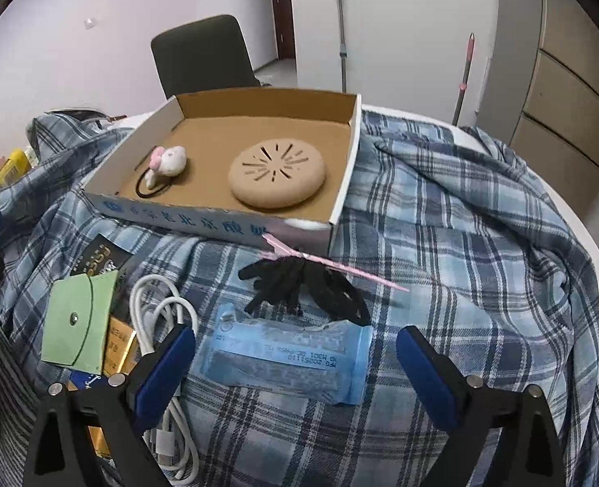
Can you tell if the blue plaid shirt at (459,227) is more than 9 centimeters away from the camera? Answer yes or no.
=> Yes.
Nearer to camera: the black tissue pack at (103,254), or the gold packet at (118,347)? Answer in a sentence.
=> Of the black tissue pack at (103,254) and the gold packet at (118,347), the lower depth value goes to the gold packet.
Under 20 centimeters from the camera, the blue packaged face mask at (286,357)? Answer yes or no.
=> Yes.
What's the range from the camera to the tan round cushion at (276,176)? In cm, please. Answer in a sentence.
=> The range from the camera to the tan round cushion at (276,176) is 19.2 centimeters.
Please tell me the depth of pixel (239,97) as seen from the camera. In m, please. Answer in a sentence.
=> The depth of pixel (239,97) is 0.263 meters.
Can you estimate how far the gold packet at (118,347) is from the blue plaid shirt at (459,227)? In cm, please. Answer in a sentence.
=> The blue plaid shirt at (459,227) and the gold packet at (118,347) sit about 25.6 centimeters from each other.
